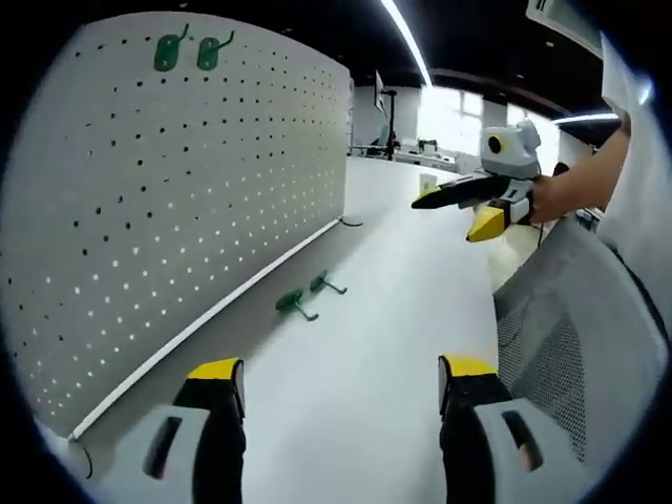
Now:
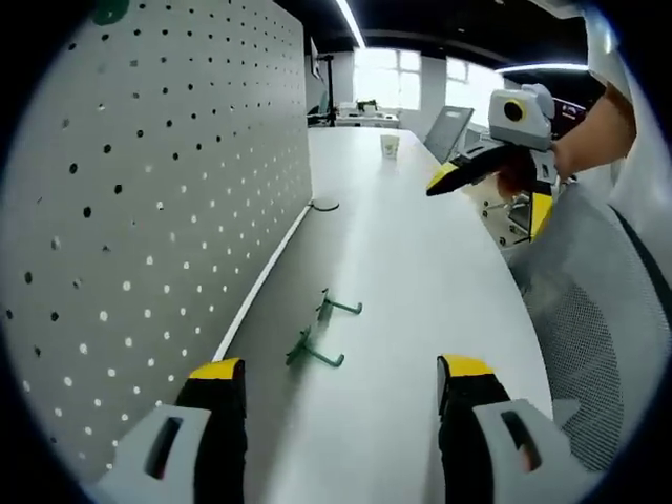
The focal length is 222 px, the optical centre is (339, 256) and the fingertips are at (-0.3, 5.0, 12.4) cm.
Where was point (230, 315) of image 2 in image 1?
[238, 280]
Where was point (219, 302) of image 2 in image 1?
[233, 266]
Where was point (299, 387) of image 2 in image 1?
[279, 325]
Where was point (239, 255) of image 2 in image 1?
[258, 241]
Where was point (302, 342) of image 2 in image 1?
[293, 298]
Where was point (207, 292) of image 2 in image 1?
[225, 255]
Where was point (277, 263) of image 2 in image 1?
[292, 257]
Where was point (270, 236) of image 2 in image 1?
[289, 236]
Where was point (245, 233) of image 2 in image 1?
[266, 227]
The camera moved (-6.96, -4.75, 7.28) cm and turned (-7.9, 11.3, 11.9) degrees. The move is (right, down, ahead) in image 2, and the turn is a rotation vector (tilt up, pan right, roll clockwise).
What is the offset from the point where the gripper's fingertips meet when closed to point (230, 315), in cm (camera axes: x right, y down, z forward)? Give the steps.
Same point in image 1: (238, 280)
Lens distortion: too large to triangulate
Depth ≈ 20.5 cm
Right of the camera ≈ -11.3 cm
Down from the camera ≈ 6.1 cm
Offset = (right, down, depth) − fingertips = (-11.3, 6.1, 20.5) − (-0.3, 5.0, 12.4) = (-11.0, 1.1, 8.1) cm
Would closing now pinch that exact spot? no
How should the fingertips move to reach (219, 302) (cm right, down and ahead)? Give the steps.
Same point in image 1: (233, 266)
Lens distortion: too large to triangulate
Depth ≈ 18.7 cm
Right of the camera ≈ -11.4 cm
Down from the camera ≈ 4.4 cm
Offset = (right, down, depth) − fingertips = (-11.4, 4.4, 18.7) − (-0.3, 5.0, 12.4) = (-11.1, -0.6, 6.3) cm
Would closing now pinch that exact spot? no
